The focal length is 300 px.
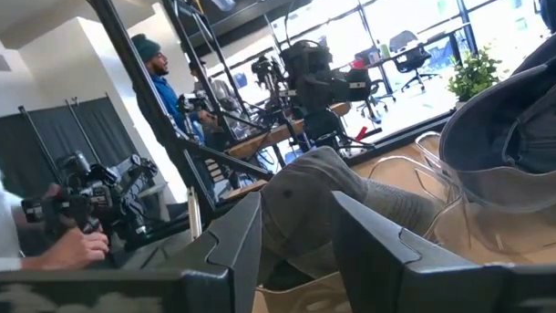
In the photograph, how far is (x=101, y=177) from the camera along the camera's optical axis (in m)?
0.762

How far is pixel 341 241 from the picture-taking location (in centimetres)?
9.3

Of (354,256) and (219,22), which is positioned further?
(219,22)

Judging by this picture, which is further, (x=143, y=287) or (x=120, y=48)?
(x=120, y=48)

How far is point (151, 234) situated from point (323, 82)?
2.088 feet

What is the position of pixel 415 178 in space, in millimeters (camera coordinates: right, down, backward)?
(257, 41, -559)

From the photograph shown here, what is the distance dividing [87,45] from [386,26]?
349.5 cm

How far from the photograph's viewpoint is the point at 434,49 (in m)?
3.846

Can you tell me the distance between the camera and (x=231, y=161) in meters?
0.745

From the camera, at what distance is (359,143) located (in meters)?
0.784

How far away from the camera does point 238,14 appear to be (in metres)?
3.778

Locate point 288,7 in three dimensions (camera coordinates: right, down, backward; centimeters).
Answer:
(13.4, -191.6, -383.6)

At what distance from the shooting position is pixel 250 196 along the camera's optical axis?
0.321 feet

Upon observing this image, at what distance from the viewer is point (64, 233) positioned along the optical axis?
65.0 cm

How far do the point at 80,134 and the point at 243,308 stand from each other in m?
3.224

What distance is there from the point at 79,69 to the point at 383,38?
3.560m

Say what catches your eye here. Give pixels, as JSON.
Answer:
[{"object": "grey hat", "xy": [319, 204]}]

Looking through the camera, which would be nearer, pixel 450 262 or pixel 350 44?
pixel 450 262
